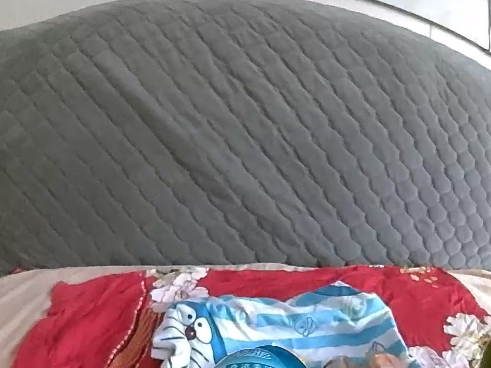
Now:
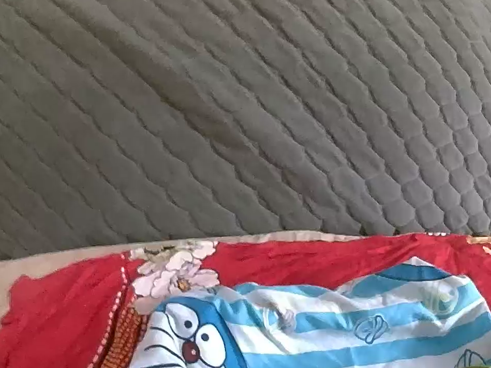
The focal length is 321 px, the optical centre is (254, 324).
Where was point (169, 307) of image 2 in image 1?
[178, 306]
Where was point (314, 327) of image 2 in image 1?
[268, 324]
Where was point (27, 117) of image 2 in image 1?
[69, 158]
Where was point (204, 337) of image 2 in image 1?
[199, 324]
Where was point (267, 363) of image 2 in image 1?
[237, 345]
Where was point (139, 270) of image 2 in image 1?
[154, 284]
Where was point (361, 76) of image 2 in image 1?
[321, 145]
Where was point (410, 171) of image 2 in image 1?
[357, 217]
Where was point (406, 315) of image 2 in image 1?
[328, 317]
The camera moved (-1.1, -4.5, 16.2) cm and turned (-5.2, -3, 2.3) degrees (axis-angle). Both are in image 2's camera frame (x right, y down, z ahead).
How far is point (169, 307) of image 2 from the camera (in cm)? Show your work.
Same point in image 1: (178, 306)
Lens distortion: small
Corrected for the turn = (178, 306) rotated by (5.2, 3, -2.3) degrees = (194, 280)
Shift in y = 280 − 307 = -27 px
Pixels from centre = 280 − 324 = -44 px
Depth = (focal length × move down − pixels from centre × move ahead) ÷ shift = (321 × (-4.5) − (-44) × 16.2) ÷ (-27) = (-1444.5 − (-712.8)) ÷ (-27) = -731.7 ÷ (-27) = 27.1 cm
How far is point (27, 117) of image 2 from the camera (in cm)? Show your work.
Same point in image 1: (69, 158)
Lens distortion: too large to triangulate
Depth by eye ≈ 29.8 cm
